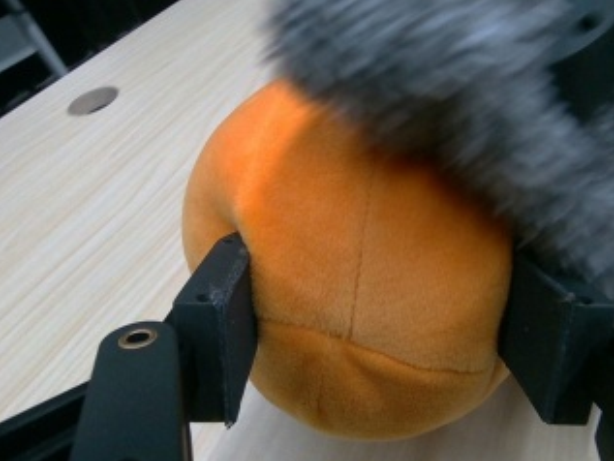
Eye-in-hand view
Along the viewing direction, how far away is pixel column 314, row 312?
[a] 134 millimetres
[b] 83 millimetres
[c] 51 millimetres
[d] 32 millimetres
[b]
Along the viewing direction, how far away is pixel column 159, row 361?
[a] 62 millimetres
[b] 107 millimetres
[a]
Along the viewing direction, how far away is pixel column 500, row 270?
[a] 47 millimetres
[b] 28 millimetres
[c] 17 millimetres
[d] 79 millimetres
[d]
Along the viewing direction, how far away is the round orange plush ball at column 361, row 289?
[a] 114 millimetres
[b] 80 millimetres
[b]
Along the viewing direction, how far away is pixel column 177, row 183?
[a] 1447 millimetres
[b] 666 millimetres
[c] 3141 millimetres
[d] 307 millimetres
[d]
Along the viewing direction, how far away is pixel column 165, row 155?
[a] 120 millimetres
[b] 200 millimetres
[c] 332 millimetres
[c]
